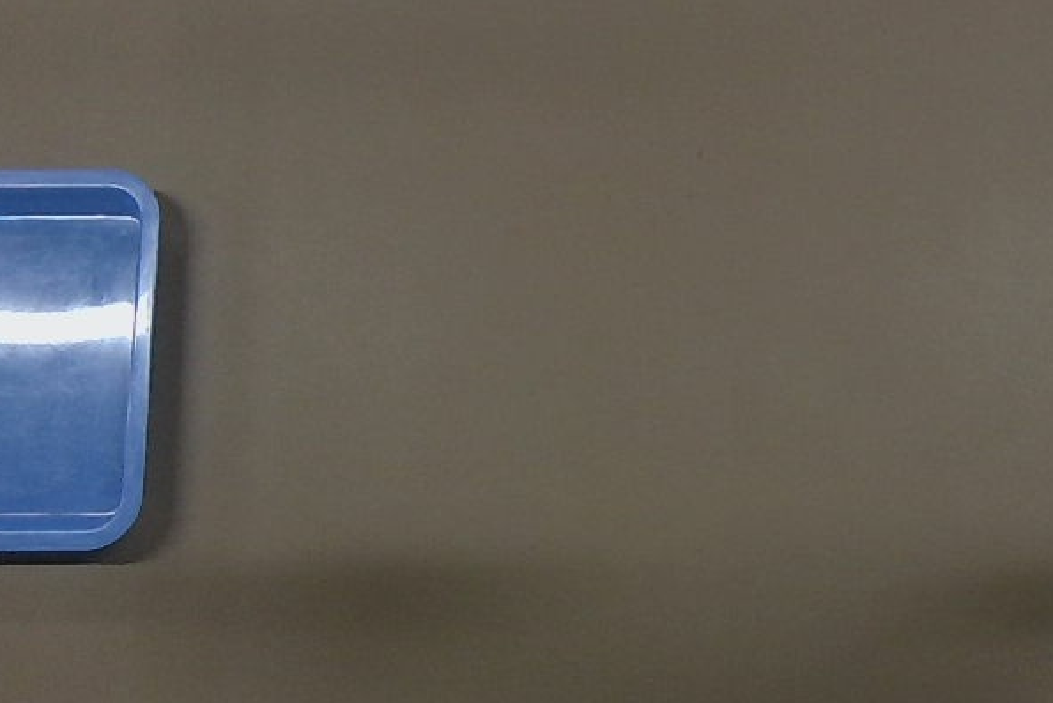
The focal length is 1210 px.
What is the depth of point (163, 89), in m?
0.90
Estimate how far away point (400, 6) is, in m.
0.93
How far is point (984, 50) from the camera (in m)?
0.93
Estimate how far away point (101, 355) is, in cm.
86.8
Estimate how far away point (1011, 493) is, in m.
0.87
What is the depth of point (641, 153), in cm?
90.8
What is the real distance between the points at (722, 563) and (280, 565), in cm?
31.4
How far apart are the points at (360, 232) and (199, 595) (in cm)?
28.2
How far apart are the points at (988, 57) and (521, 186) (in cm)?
36.9
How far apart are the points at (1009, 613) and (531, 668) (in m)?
0.34
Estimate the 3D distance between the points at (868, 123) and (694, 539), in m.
0.34
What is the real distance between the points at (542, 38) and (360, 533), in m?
0.40
